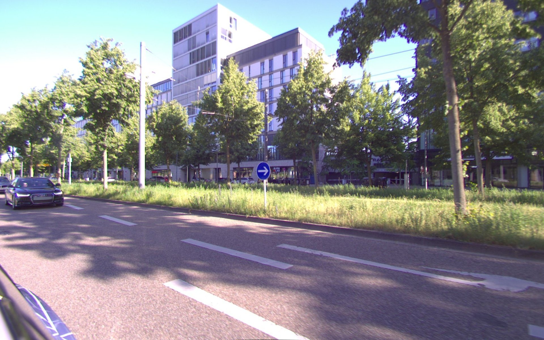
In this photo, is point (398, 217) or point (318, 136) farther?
point (318, 136)

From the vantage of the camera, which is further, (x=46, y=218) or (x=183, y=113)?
(x=183, y=113)

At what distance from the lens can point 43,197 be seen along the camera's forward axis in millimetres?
13842

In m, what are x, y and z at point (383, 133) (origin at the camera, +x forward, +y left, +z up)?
(29.00, -11.90, 3.54)

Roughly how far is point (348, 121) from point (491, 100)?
9.87 metres

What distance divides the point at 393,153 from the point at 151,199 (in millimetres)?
23452

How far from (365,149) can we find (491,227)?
80.1 ft

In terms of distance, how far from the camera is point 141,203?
44.6ft

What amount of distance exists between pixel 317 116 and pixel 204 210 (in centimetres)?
1526

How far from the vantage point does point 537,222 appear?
17.4 feet

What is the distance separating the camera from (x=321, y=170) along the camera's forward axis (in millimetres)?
56572

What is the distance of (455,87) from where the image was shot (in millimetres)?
6558

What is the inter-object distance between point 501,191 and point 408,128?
46.8 feet

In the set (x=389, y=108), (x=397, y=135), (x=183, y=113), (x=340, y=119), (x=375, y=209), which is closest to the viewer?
(x=375, y=209)

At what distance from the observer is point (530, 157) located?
67.5 feet

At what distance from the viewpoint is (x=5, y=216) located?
1123 cm

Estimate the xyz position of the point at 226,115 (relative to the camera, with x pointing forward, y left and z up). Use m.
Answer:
(27.64, 4.07, 5.09)

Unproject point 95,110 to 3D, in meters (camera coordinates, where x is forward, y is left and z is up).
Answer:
(17.91, 10.92, 3.60)

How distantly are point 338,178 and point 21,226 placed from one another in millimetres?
55242

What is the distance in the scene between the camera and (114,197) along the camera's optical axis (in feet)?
51.8

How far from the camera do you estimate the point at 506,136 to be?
21772mm

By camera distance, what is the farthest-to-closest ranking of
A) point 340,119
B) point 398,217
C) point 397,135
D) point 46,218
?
point 397,135
point 340,119
point 46,218
point 398,217

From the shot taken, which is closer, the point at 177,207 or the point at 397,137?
the point at 177,207
